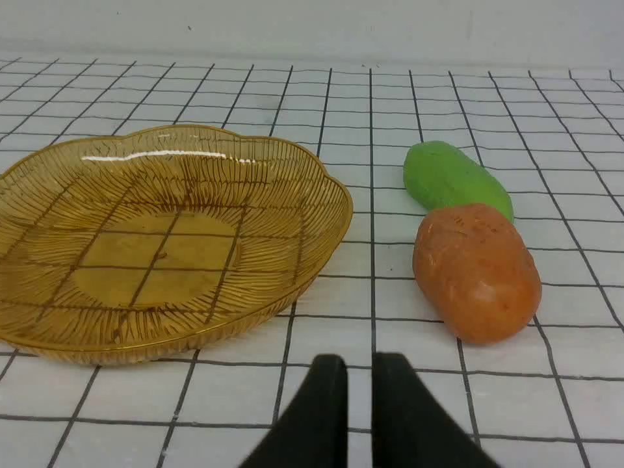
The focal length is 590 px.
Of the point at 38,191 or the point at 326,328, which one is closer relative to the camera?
the point at 326,328

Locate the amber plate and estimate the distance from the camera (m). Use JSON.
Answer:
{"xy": [275, 306], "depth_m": 0.305}

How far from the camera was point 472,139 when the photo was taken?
1.832 ft

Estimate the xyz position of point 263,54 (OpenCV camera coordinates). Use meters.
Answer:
(-0.061, -0.227, 0.754)

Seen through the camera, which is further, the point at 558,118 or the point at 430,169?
the point at 558,118

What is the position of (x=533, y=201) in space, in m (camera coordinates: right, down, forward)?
(0.177, -0.026, 0.463)

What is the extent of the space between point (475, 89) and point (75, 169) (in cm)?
44.4

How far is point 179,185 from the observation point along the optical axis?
461 millimetres

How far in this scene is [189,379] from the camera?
30.9cm

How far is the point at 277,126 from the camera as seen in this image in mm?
583

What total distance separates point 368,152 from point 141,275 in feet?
0.797

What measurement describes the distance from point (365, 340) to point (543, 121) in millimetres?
381

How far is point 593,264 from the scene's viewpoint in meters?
0.392

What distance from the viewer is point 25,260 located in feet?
1.289

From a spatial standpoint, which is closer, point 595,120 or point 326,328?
point 326,328

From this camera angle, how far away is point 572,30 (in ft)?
2.312

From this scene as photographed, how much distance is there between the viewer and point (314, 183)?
431mm

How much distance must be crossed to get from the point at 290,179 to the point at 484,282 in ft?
0.642
